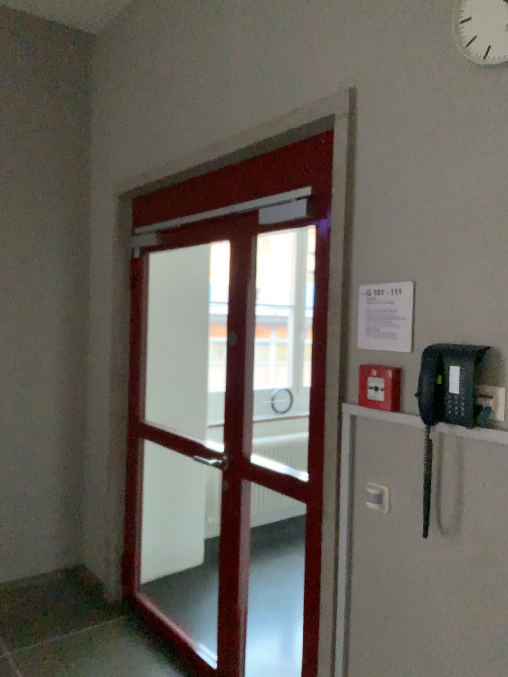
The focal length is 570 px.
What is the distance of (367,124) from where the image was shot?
6.00ft

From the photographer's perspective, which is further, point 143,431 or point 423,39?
point 143,431

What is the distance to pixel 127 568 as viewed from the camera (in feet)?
10.7

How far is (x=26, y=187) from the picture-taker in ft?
11.2

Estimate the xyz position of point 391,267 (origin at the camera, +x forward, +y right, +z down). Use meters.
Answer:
(1.75, 0.42, -0.20)

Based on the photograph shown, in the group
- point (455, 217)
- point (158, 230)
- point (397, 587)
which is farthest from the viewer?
point (158, 230)

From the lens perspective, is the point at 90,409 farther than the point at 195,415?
No

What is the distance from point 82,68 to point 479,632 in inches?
144

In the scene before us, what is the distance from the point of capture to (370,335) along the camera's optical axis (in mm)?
1802

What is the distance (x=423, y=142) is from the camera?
1657mm

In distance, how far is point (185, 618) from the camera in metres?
3.13

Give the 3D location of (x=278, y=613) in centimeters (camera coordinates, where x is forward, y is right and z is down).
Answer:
(324, 14, 160)

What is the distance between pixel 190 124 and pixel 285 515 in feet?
10.3

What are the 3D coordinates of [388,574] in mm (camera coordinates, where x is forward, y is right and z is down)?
(1744, 415, 742)

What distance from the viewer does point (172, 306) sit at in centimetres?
377

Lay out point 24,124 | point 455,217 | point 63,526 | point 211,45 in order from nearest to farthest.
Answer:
point 455,217 < point 211,45 < point 24,124 < point 63,526

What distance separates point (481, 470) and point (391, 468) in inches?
11.8

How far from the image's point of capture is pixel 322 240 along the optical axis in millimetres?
1966

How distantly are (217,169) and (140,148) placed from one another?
2.28ft

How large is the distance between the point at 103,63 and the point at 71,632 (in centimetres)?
330

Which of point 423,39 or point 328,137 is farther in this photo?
point 328,137

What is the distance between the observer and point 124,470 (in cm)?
328

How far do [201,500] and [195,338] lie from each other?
3.62ft
